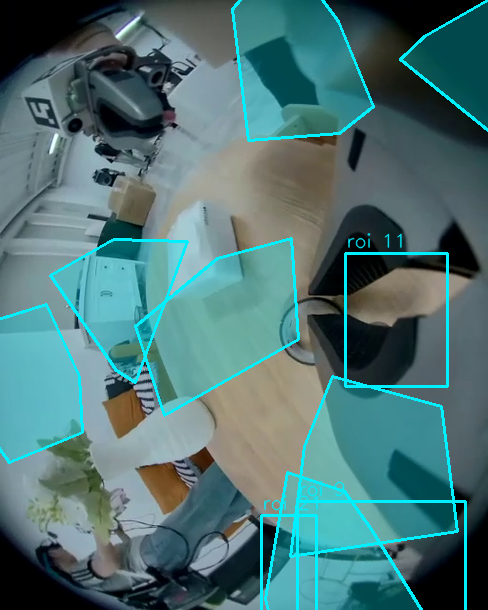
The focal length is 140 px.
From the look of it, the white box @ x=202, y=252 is 14 cm from the camera.
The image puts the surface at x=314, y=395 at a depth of 12 cm.
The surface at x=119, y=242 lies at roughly 175 cm from the camera.
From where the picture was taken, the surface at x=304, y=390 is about 12 cm away.
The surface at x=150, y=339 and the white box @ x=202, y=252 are 197 cm apart.
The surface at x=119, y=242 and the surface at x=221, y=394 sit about 269 cm from each other.
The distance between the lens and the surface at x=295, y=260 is 13 cm.
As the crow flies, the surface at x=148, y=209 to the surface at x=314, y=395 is 282 cm.
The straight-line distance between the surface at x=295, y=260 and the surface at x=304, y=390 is 13 cm.
